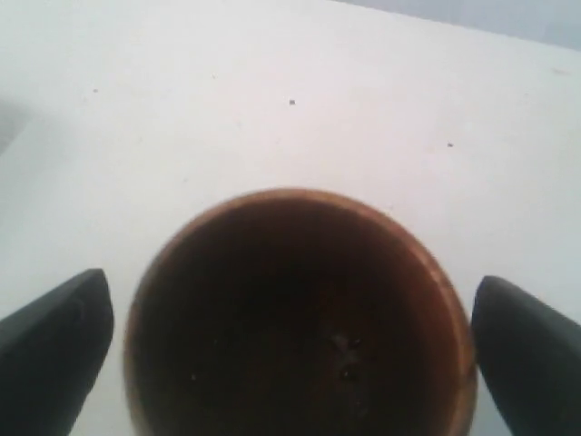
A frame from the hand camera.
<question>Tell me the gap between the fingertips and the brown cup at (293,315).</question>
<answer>3.7 centimetres</answer>
